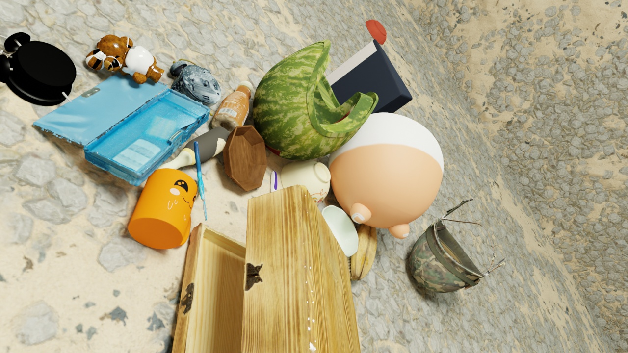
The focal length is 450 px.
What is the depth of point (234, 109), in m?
0.91
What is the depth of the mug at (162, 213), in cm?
68.8
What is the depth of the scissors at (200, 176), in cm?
72.7
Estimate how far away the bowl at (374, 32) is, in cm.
193.3
